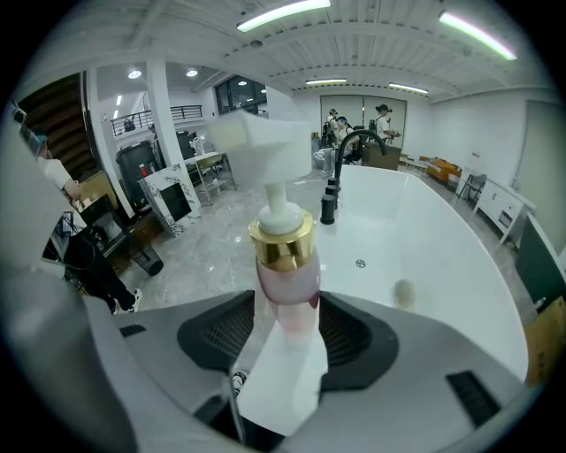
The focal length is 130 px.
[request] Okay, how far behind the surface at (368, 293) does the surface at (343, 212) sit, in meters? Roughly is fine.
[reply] 0.6 metres farther.
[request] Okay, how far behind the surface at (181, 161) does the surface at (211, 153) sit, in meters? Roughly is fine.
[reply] 0.3 metres farther.
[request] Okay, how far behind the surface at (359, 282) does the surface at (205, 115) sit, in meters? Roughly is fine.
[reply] 5.4 metres farther.
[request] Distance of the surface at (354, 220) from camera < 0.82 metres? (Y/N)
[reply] N
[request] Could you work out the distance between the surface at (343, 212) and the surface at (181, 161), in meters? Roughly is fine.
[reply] About 2.3 metres, straight-line.
